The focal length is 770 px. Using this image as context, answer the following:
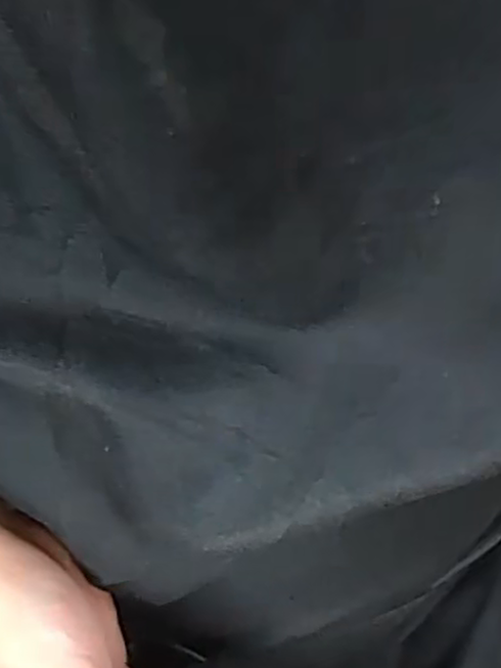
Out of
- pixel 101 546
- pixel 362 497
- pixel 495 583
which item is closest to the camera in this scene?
pixel 362 497

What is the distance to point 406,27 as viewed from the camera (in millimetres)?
186

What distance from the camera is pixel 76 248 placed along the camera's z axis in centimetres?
22.8

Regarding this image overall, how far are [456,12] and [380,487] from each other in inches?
4.65

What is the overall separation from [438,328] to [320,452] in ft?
0.160

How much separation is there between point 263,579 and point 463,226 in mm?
163

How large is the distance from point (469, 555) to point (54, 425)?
0.209 m

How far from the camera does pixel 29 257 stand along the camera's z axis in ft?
0.750

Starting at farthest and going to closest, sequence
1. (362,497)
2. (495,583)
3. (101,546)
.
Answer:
(495,583) → (101,546) → (362,497)

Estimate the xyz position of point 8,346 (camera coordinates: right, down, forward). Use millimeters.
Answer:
(-66, 4, 213)

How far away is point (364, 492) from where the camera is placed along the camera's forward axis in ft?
0.727

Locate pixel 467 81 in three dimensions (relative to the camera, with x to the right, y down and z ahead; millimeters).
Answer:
(51, -57, 197)

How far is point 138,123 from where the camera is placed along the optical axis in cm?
16.3

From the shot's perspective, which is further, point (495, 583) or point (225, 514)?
point (495, 583)

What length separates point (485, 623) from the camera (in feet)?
1.185

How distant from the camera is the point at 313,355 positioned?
240 mm

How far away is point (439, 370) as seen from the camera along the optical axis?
0.746 feet

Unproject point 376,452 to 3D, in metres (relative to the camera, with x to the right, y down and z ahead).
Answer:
(0.037, 0.036, 0.225)

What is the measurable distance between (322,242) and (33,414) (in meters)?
0.108

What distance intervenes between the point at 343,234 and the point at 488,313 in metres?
0.046

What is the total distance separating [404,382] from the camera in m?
0.231

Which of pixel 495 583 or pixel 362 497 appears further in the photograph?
pixel 495 583
